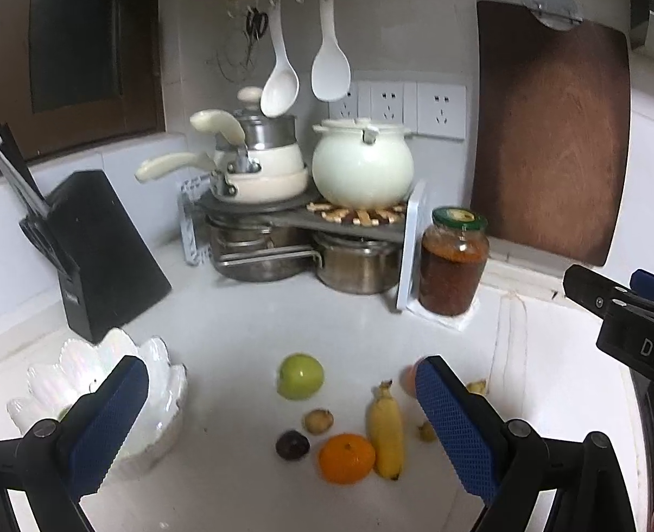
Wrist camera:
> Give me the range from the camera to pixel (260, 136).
47.9 centimetres.
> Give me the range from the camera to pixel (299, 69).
51.1 centimetres.
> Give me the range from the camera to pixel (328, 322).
46.7 centimetres.
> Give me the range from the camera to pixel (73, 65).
37.1 centimetres.
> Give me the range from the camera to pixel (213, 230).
53.6 centimetres.
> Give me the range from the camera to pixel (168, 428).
22.4 centimetres.
